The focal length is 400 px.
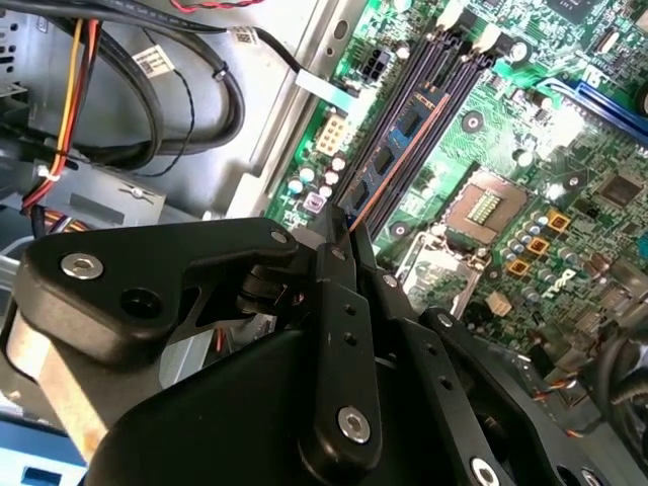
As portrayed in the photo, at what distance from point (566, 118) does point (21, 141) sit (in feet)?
0.914

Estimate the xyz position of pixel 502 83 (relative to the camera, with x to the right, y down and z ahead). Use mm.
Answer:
(95, -83, 209)

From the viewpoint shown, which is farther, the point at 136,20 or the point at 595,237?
the point at 595,237

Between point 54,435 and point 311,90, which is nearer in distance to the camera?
point 54,435

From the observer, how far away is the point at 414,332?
96 mm

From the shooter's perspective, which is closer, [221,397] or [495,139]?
[221,397]

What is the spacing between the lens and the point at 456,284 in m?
0.271

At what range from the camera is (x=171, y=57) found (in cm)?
20.9

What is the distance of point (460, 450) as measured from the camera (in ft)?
0.215

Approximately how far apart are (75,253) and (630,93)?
10.42 inches

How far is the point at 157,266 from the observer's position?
0.078 metres

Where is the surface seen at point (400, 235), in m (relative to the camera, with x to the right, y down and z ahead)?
(0.049, -0.004, 0.253)

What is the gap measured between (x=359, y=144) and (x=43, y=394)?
18.4 cm

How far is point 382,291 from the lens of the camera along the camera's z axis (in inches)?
4.62

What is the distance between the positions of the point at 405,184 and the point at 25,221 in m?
0.229

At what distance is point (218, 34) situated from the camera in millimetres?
205

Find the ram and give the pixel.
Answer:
(384, 159)

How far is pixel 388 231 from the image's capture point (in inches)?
9.92
